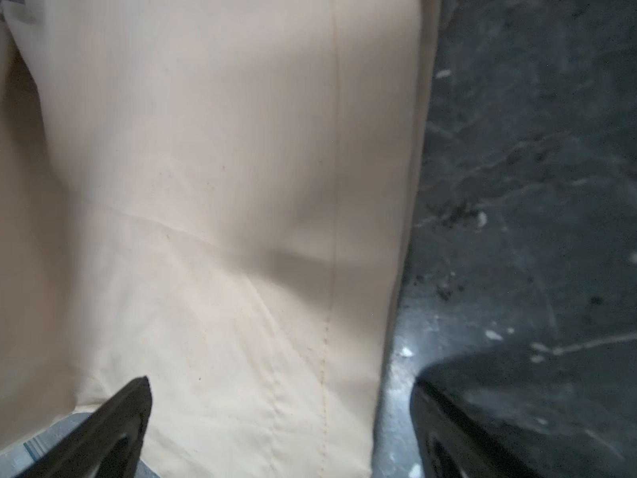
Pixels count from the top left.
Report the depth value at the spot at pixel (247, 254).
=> About 12 cm.
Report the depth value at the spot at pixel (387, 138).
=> About 9 cm.
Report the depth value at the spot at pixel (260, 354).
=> About 12 cm.
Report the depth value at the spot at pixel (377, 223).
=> About 10 cm.
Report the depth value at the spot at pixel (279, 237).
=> About 11 cm.
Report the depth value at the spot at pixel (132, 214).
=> About 14 cm.
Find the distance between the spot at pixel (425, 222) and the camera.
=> Roughly 9 cm from the viewpoint.
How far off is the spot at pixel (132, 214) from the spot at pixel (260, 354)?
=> 10 cm or so.
